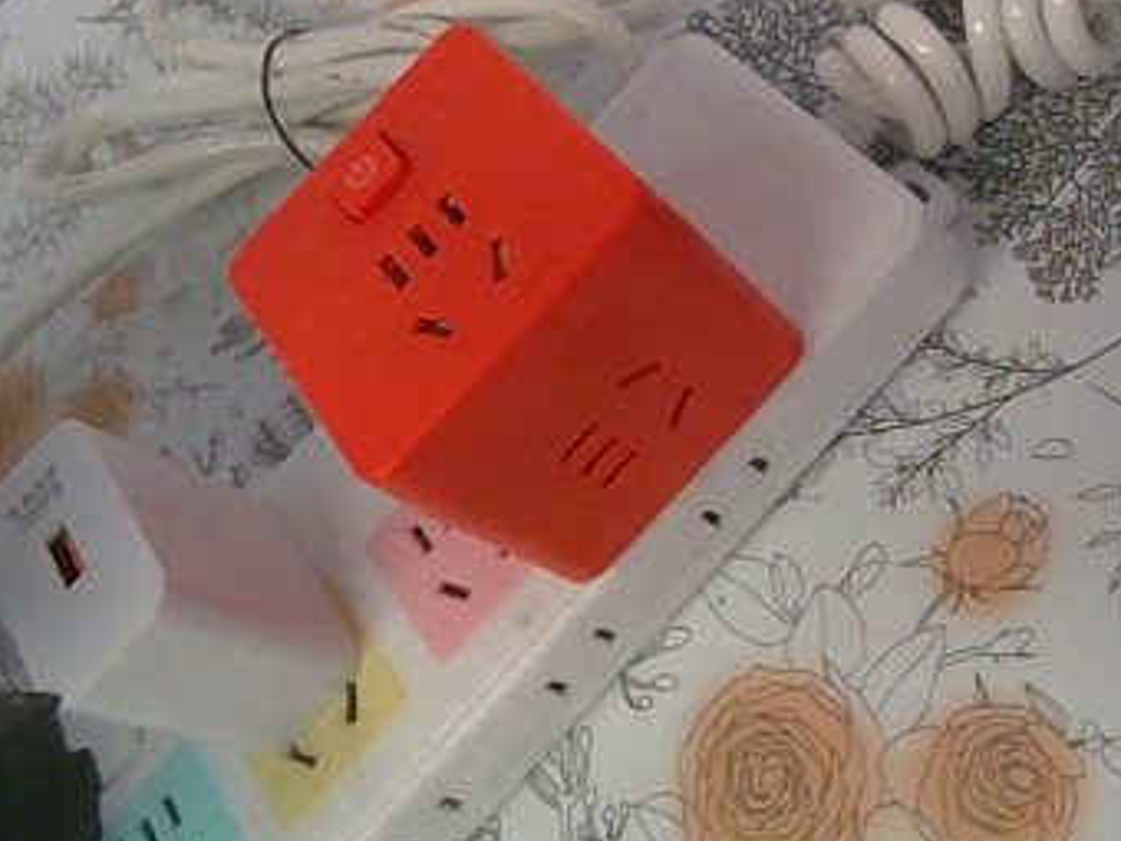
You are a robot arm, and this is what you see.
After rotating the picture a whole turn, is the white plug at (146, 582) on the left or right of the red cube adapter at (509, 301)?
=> Left.
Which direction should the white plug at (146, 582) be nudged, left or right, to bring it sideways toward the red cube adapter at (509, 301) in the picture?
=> Right.
